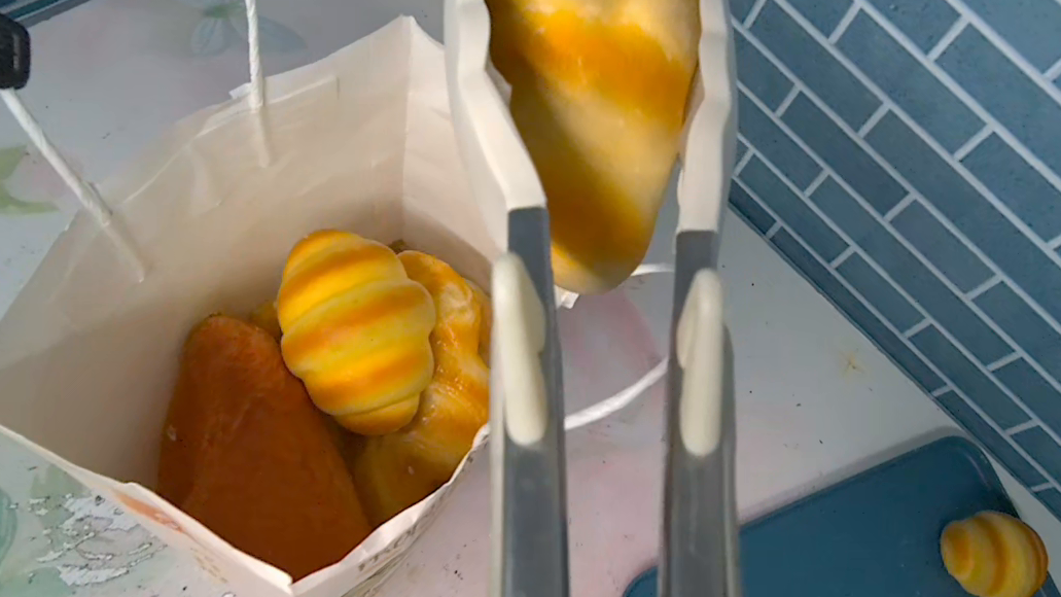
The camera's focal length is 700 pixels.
If this photo were cut into a left photo and a right photo, which one, left or right, would the ridged golden pastry at 355,314 mostly be missing from? Return JSON. -> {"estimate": "right"}
Relative to the brown pastry at 252,468, is steering to the left a move away from or toward it? Return JSON. -> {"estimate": "toward"}
